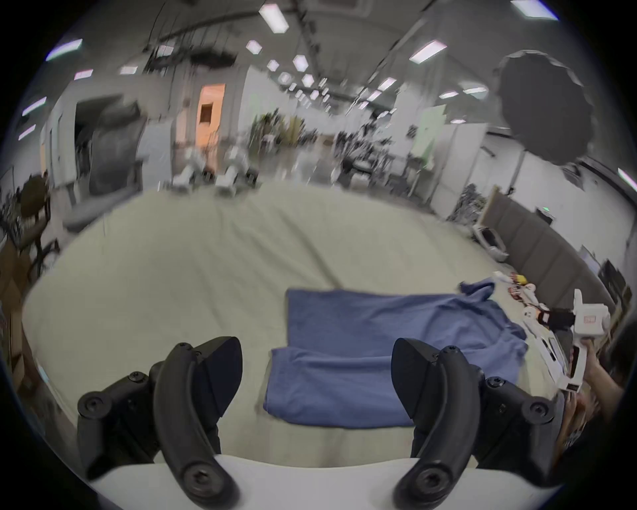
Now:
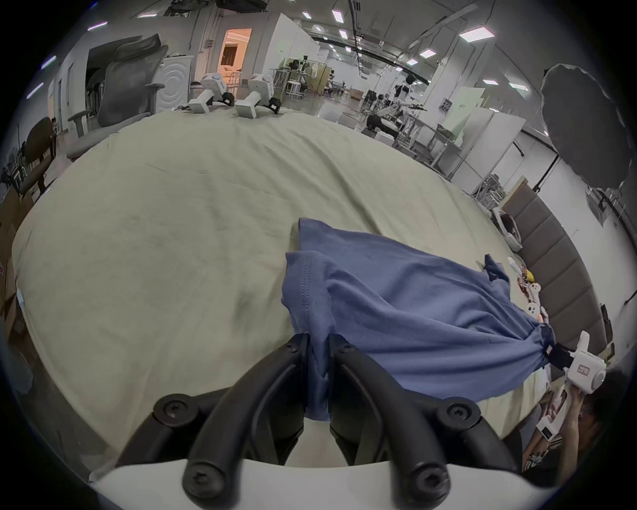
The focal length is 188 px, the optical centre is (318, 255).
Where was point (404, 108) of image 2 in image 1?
[373, 144]
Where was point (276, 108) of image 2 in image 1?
[253, 179]
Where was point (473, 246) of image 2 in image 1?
[452, 275]
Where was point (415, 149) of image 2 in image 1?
[391, 182]
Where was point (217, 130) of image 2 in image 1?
[203, 216]
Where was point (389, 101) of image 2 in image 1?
[358, 141]
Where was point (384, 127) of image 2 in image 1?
[358, 168]
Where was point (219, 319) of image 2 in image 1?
[236, 399]
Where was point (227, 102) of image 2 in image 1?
[208, 175]
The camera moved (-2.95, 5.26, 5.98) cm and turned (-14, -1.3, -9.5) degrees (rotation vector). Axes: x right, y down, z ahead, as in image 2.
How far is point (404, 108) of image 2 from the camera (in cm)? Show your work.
Same point in image 1: (373, 144)
Lens distortion: too large to triangulate
Depth ≈ 276.5 cm
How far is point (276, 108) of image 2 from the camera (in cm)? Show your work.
Same point in image 1: (253, 179)
Lens distortion: too large to triangulate
Depth ≈ 61.9 cm
